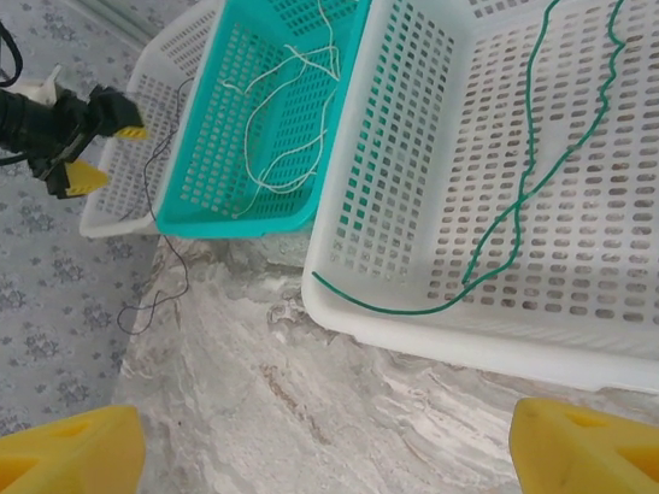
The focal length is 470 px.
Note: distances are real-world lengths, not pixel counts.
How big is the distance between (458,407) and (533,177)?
0.18 meters

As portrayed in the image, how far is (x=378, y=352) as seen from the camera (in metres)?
0.41

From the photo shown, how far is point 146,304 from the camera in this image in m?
0.70

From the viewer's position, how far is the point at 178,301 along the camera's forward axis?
647mm

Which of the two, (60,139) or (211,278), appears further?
(211,278)

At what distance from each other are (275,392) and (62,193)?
13.41 inches

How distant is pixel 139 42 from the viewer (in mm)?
791

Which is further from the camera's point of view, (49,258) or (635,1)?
(49,258)

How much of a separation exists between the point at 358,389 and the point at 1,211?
561 mm

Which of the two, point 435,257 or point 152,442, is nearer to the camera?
point 435,257

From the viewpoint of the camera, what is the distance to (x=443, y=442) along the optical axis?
35.1cm

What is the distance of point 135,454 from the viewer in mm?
92

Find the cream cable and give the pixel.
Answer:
(248,146)

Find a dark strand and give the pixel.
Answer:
(187, 277)

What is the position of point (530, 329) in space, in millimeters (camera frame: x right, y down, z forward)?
(134, 55, 316)

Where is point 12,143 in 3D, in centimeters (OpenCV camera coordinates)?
(-31.2, -10.1, 45.3)

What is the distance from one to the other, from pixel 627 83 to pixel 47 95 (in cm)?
54.7

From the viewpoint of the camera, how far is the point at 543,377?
22.7cm

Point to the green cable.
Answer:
(521,204)

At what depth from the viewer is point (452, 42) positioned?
0.45 m
